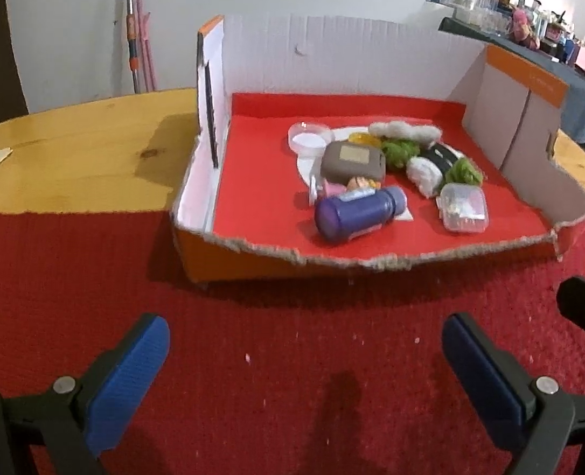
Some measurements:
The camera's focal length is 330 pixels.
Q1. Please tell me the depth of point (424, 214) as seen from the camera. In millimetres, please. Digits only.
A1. 223

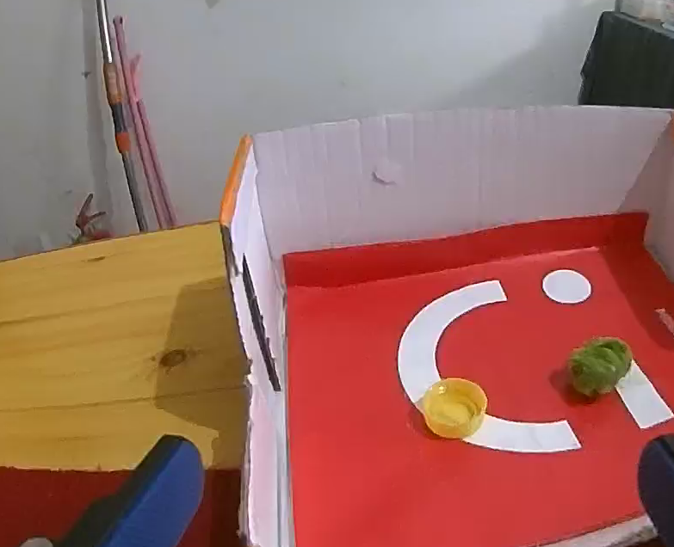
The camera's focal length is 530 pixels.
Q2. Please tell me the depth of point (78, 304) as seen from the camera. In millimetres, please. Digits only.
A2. 378

